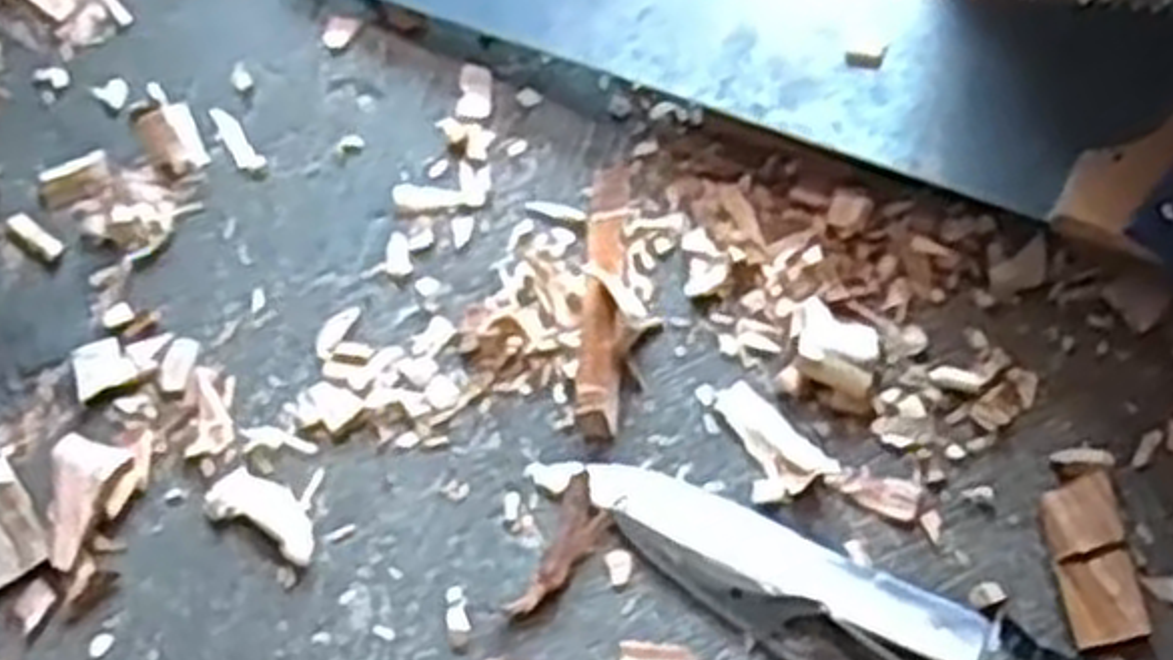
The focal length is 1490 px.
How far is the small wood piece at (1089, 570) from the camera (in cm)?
58.6
